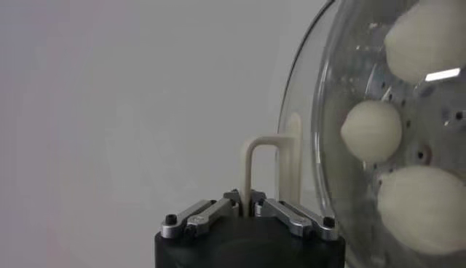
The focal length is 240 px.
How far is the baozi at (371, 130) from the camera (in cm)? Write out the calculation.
True size: about 7.6 cm
Endpoints: (371, 100), (371, 164)
Apparent size = 164 - 100 = 64 px
Depth = focal length * true size / apparent size = 240 * 7.6 / 64 = 28.5 cm
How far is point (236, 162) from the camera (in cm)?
54.9
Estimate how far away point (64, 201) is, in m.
0.560
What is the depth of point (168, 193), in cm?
55.7
